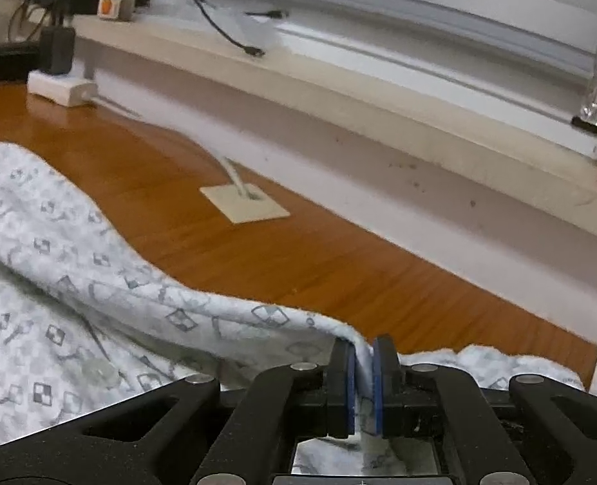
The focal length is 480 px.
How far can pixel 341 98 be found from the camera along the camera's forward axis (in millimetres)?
356

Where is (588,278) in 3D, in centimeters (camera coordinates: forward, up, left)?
(30.6, -2.8, -21.1)

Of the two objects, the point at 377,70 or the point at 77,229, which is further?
the point at 377,70

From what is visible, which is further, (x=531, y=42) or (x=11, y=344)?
(x=531, y=42)

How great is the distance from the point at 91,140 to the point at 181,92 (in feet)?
0.393

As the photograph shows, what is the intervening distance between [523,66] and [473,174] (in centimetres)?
15.4

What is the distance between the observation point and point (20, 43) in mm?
632

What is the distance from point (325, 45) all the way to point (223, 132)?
0.147m

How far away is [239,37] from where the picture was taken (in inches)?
19.07

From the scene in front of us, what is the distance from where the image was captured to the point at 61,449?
2.53 inches

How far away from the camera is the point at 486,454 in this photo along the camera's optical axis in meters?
0.063

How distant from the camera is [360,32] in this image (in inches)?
18.62

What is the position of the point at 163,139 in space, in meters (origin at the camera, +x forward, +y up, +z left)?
(0.521, 0.114, 0.154)

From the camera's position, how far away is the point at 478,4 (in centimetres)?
37.4

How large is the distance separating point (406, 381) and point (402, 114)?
0.861 ft

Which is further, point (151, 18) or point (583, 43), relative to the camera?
point (151, 18)

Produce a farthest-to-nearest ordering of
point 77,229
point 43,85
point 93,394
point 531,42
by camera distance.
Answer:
point 43,85
point 531,42
point 77,229
point 93,394

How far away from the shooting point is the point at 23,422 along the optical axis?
0.522 feet

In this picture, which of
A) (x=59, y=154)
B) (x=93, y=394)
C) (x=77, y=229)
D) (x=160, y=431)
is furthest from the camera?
(x=59, y=154)

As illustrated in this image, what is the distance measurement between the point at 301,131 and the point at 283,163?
0.122 feet

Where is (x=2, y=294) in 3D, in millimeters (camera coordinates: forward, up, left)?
(225, -28, 162)

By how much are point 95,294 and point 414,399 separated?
14.4cm

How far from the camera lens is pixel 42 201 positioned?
298 mm
